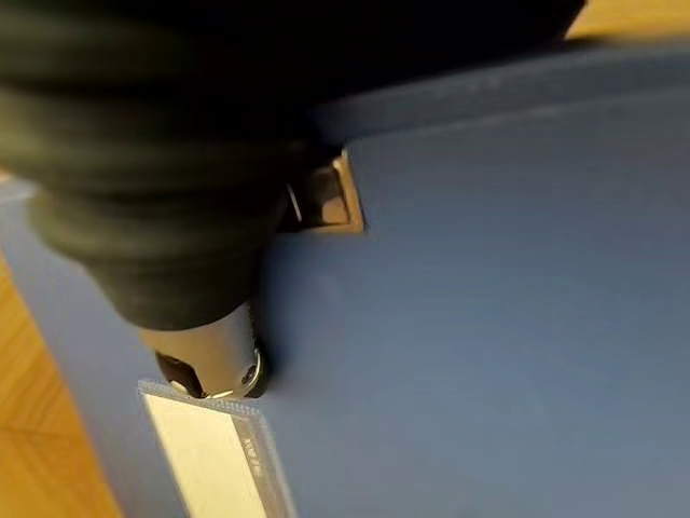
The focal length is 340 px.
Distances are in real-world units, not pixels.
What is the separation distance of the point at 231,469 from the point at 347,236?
0.105 meters

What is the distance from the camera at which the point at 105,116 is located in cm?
4.8

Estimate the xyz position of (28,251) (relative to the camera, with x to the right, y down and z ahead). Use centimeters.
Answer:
(-9.0, -0.7, 10.3)

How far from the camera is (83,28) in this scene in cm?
5.4

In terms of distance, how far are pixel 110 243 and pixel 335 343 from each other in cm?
4.8

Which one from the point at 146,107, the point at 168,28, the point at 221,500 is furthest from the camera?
the point at 221,500

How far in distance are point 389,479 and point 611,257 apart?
77 mm

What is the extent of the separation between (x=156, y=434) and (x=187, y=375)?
0.143 feet

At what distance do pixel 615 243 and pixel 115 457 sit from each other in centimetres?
24.4

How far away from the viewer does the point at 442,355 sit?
6.3 cm

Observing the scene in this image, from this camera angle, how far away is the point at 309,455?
112 millimetres

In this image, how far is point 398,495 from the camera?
10.3cm

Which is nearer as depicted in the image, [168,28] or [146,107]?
[168,28]

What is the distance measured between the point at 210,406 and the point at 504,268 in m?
0.090

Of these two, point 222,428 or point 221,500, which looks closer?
point 222,428

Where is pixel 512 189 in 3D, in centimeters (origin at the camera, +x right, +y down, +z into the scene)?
(3.0, -1.4, 5.6)

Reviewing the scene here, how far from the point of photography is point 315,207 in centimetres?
6.8

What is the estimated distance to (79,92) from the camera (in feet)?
0.126

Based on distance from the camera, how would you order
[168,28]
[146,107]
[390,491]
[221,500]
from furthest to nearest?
[221,500] → [390,491] → [146,107] → [168,28]

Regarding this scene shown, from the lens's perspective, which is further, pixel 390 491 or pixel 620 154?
pixel 390 491

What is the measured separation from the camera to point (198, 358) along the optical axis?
8.4 cm

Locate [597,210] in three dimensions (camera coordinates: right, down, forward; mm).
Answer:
(51, -12, 64)

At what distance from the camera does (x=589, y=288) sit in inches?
2.48
